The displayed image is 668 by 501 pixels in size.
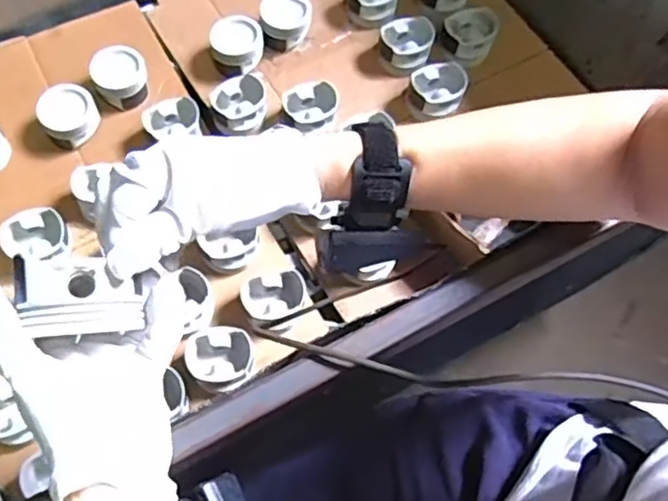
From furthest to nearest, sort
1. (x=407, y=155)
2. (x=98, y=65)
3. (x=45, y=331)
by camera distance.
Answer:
(x=98, y=65)
(x=407, y=155)
(x=45, y=331)

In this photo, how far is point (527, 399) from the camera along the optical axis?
19.17 inches

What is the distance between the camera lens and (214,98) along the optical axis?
0.87 meters

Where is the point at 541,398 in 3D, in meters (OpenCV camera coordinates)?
(0.153, 0.111, 0.489)

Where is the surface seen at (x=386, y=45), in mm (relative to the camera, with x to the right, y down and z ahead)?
(70, -287, 915)

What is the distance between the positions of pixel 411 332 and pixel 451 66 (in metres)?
0.60

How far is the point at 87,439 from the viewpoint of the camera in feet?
1.10

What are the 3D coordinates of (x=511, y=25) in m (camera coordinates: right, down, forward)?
(0.256, -0.329, 0.977)

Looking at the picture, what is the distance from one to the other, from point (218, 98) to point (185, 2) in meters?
0.23

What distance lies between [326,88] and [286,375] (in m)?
0.55

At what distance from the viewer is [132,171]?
37.3 cm

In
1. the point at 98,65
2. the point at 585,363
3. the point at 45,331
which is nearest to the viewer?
the point at 45,331

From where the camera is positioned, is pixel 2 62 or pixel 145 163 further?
pixel 2 62

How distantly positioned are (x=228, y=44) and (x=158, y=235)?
1.898 feet

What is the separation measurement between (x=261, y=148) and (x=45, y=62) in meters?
0.66

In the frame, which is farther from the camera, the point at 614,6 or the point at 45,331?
the point at 614,6

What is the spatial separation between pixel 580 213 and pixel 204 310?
0.46 m

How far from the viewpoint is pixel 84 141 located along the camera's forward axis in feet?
2.77

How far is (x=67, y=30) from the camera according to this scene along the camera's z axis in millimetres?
913

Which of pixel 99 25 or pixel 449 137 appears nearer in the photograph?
pixel 449 137

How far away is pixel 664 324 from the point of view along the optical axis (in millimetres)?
1167

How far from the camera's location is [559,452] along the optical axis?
1.455 ft

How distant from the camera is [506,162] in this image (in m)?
0.40
